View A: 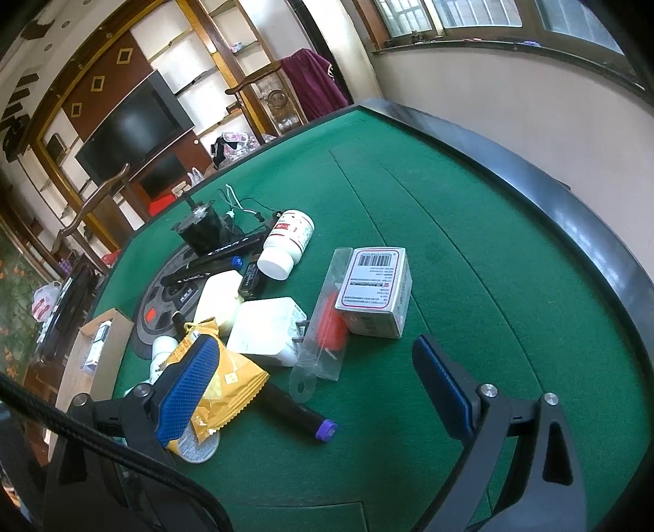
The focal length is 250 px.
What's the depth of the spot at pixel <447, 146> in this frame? 25.2 centimetres
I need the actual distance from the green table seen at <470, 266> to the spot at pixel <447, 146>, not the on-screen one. 18.6 centimetres
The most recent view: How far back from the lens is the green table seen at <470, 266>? 15.4 centimetres
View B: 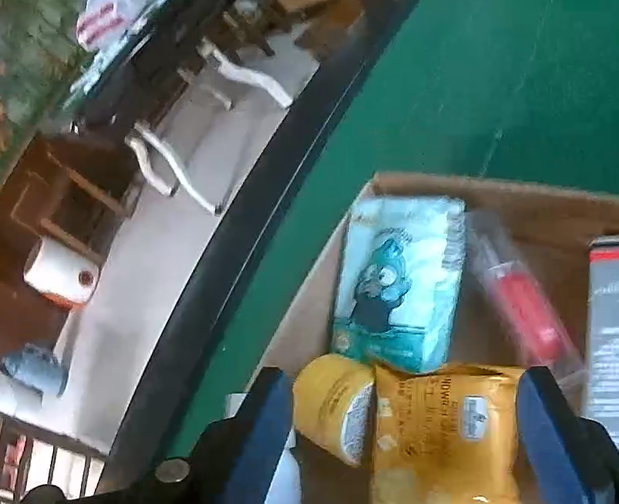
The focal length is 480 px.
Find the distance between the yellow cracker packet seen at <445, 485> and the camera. 13.3 centimetres
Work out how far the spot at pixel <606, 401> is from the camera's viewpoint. 11.6 centimetres
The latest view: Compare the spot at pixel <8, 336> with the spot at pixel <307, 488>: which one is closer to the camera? the spot at pixel <307, 488>
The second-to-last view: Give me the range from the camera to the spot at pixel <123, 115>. 135.7 centimetres
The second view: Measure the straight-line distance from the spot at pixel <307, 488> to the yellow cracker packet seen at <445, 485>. 8.1 centimetres
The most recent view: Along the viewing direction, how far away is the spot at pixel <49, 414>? 201.5 centimetres
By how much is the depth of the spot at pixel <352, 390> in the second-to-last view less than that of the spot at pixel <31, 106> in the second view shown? 205.5 centimetres
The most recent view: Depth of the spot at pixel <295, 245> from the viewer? 28.9 centimetres
